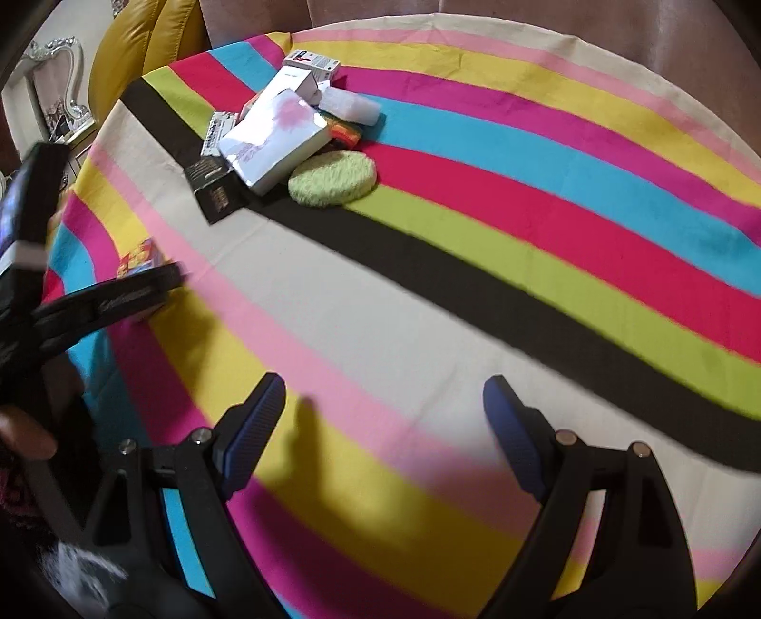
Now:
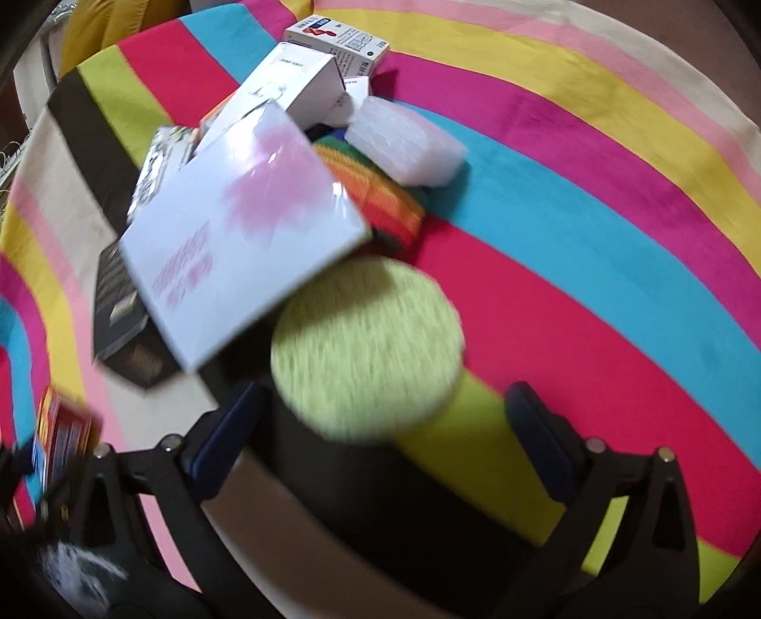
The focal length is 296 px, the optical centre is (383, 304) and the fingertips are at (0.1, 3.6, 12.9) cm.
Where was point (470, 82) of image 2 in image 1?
[384, 75]
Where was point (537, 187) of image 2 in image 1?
[422, 115]
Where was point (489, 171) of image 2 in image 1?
[396, 114]
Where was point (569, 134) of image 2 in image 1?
[438, 87]
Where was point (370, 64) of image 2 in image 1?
[329, 74]
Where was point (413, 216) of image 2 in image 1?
[354, 135]
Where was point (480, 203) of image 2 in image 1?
[391, 129]
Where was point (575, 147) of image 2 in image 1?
[442, 92]
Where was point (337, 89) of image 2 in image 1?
[314, 87]
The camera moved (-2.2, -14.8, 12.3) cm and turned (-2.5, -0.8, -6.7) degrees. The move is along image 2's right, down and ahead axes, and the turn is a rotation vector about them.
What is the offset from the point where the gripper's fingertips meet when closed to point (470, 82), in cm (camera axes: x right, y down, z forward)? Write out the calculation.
Match in image 1: (384, 75)
Lens distortion: too large to triangulate
Depth by eye ~ 16.2 cm
Right of the camera ~ 6.3 cm
Down from the camera ~ -16.1 cm
Offset = (right, down, depth) - fingertips = (6.3, -16.1, 16.2) - (0.1, 3.6, 12.9) = (6.2, -19.7, 3.3) cm
Between the fingers? no
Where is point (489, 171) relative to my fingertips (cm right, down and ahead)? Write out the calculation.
Match in image 1: (396, 114)
Lens distortion: too large to triangulate
Depth by eye ~ 15.9 cm
Right of the camera ~ 6.5 cm
Down from the camera ~ -8.2 cm
Offset = (right, down, depth) - fingertips = (6.5, -8.2, 15.9) - (0.1, 3.6, 12.9) = (6.4, -11.8, 3.0) cm
Between the fingers? no
